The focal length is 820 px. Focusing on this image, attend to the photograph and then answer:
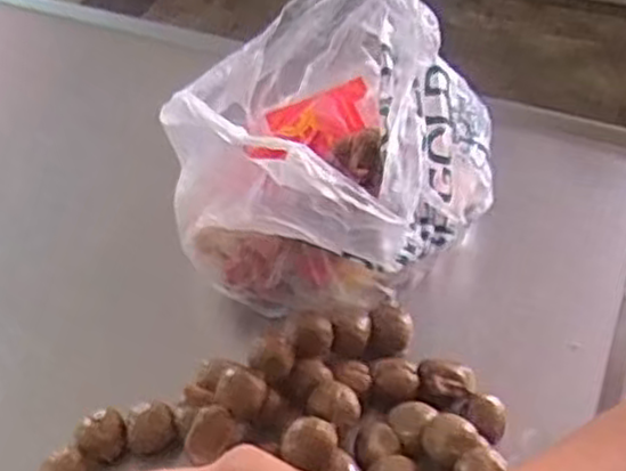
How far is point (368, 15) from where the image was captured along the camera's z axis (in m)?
0.63

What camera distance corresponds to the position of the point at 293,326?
580mm

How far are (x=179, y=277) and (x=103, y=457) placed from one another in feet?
0.58

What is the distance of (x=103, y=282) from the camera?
0.70 meters

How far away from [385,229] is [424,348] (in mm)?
162

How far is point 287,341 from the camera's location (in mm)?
574

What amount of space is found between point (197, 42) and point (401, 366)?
18.14 inches

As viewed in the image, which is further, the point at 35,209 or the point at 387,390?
the point at 35,209

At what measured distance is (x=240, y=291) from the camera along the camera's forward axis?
63.4cm

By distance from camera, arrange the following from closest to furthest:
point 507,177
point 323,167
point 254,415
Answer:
point 323,167 < point 254,415 < point 507,177

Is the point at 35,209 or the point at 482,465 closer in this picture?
the point at 482,465

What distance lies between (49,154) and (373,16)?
1.172ft

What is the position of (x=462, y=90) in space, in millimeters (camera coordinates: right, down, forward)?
(119, -117, 670)

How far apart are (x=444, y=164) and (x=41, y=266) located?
35.9 cm

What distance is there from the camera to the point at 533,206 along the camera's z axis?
723mm

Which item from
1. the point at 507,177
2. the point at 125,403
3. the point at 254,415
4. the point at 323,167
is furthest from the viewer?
the point at 507,177

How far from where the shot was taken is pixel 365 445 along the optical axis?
56.1 centimetres

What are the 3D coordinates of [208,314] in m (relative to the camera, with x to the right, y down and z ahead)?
(-0.086, 0.065, 0.671)

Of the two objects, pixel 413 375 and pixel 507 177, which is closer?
pixel 413 375

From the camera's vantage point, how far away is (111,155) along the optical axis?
30.38 inches

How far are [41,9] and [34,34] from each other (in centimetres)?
4.6

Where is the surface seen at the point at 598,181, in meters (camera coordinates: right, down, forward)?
(0.246, -0.047, 0.743)

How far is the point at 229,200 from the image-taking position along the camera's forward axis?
0.58 meters
